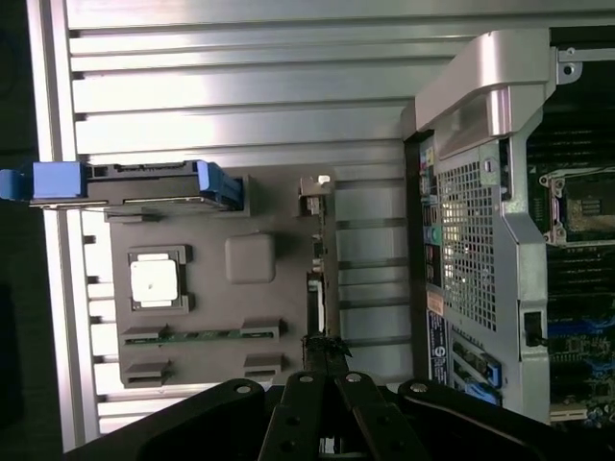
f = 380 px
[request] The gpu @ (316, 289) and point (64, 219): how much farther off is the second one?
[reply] by 7.3 cm
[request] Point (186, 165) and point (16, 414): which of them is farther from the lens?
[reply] Point (16, 414), I'd say.
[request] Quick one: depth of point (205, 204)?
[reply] Approximately 24.2 cm.
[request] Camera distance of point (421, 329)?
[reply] I'd estimate 36.5 cm.
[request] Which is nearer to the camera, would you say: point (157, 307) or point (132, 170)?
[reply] Point (132, 170) is nearer the lens.
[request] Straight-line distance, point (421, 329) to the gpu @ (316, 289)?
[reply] Looks like 13.3 cm.
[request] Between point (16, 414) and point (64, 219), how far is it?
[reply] approx 131.7 cm
